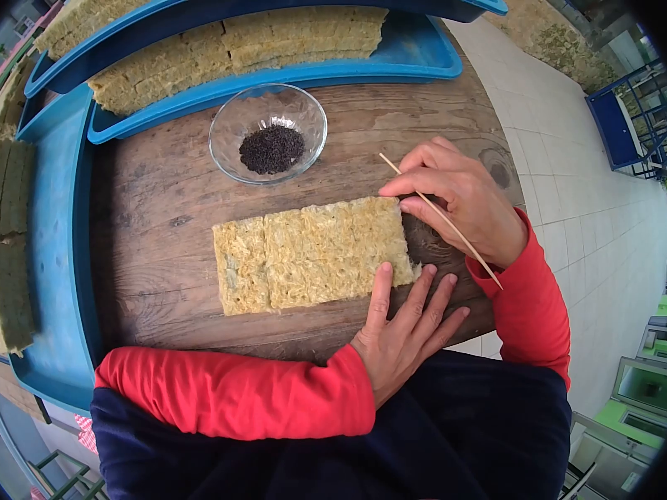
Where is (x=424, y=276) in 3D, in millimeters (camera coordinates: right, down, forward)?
(80, 23, 213)

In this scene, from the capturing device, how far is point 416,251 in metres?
0.227

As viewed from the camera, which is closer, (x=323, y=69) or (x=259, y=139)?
(x=323, y=69)

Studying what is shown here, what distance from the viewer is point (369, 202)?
0.202 metres

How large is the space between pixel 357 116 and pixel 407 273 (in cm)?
15.8

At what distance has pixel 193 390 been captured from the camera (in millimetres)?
141

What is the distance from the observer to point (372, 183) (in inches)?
8.93

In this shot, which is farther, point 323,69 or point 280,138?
point 280,138

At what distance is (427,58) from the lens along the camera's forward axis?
23.3cm

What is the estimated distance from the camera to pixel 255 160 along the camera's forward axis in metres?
0.205

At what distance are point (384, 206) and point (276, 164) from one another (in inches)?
3.85

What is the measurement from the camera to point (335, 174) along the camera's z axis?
0.733ft

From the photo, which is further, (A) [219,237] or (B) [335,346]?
(B) [335,346]

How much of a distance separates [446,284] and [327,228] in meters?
0.121

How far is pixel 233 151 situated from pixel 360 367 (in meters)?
0.201

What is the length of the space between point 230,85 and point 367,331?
0.229 meters

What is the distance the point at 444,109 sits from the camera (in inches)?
9.49

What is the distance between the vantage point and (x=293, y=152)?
208 mm

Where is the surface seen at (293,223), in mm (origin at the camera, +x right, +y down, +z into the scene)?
(-31, -20, 194)

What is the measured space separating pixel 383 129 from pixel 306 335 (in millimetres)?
207

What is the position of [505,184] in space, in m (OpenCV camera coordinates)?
(0.202, -0.077, 0.242)
